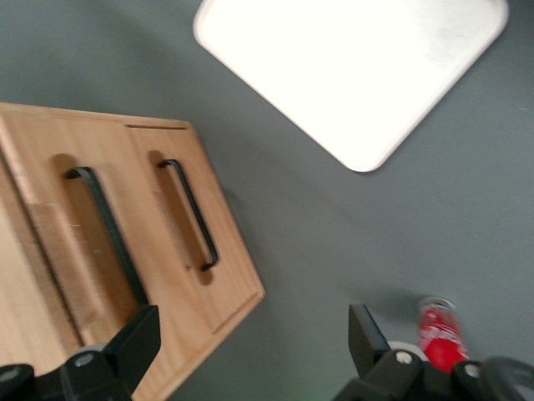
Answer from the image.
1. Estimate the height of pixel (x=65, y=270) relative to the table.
It's 323 millimeters up.
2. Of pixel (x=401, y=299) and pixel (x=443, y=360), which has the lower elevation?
Pixel (x=401, y=299) is lower.
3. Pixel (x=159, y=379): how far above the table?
It's 276 millimeters up.
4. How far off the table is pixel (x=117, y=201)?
It's 243 millimeters up.
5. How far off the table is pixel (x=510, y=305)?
Its height is 0 millimeters.
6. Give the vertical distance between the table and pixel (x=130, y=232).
It's 242 millimeters up.
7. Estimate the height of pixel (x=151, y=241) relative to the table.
It's 217 millimeters up.
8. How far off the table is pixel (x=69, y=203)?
It's 298 millimeters up.
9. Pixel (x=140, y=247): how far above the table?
Its height is 236 millimeters.
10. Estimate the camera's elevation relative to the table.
The camera is at 495 millimeters.
